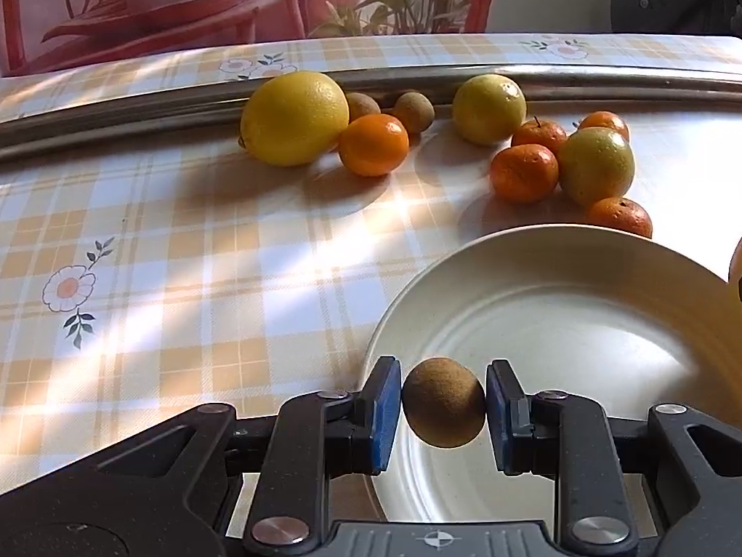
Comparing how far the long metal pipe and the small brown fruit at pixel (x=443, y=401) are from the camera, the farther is the long metal pipe.
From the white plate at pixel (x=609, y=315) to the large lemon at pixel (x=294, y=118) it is 0.190 m.
